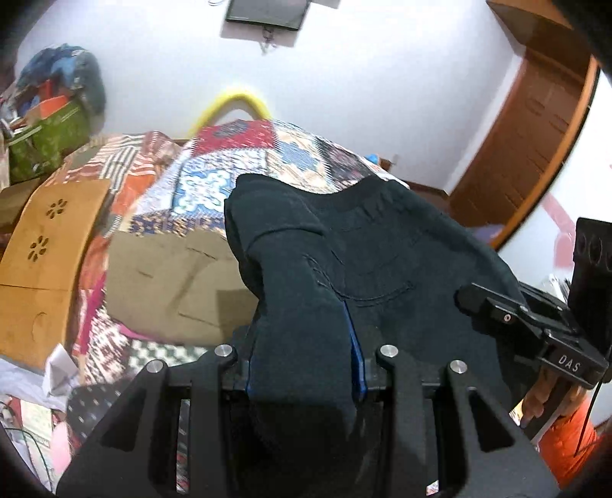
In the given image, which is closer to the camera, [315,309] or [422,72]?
[315,309]

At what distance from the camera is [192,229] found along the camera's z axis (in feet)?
1.319

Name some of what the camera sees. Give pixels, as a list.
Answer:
- dark navy pants (382, 268)
- wooden board (41, 261)
- wooden door (535, 126)

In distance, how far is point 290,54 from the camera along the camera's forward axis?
0.966 metres

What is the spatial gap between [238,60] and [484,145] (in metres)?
2.114

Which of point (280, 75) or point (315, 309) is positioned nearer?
point (315, 309)

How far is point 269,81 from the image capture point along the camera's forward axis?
1070 mm

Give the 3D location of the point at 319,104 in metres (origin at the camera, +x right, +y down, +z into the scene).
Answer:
(0.079, -0.888, 1.256)

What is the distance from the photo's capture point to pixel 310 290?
3.74 inches

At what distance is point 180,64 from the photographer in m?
0.824

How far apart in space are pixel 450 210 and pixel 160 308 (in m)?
2.398

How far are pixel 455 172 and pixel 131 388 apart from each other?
259.6 cm

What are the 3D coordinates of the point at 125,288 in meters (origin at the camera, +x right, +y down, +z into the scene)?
(-0.260, 0.057, 0.257)

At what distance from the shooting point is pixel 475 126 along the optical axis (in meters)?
1.546

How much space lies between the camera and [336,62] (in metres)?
1.051

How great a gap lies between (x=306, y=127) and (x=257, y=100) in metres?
0.373

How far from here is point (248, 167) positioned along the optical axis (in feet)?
1.681

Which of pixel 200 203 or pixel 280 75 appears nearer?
pixel 200 203
